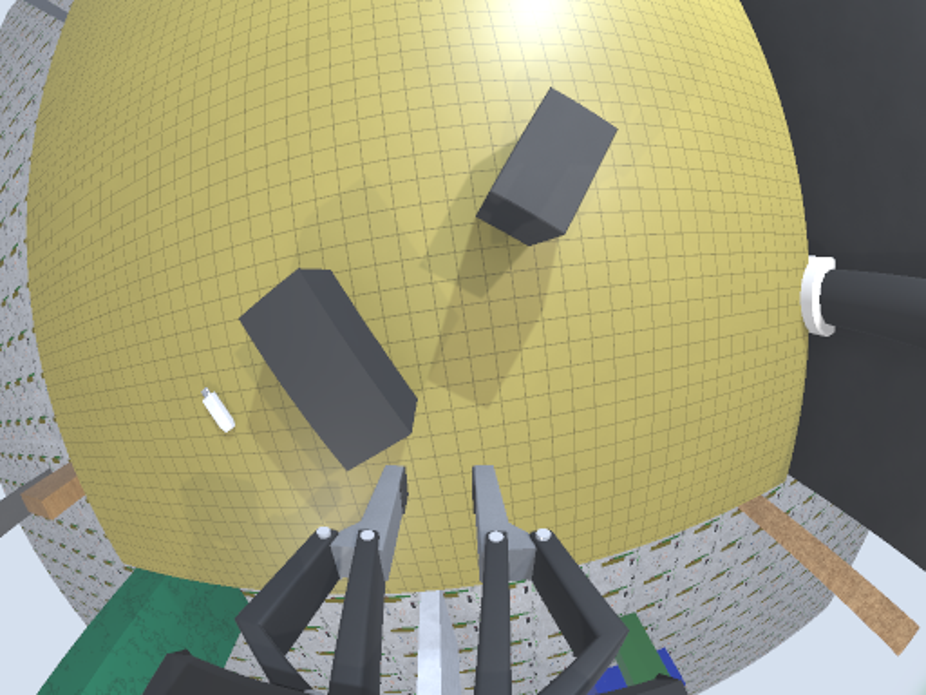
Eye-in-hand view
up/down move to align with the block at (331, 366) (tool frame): 0.037 m up
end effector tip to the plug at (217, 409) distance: 0.216 m
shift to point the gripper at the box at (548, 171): 0.054 m right, 0.141 m up
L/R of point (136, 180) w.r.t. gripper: left
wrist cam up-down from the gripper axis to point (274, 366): 0.037 m up
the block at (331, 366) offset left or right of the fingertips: 0.063 m left
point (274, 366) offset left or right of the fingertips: 0.100 m left
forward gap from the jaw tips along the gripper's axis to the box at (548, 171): 0.045 m
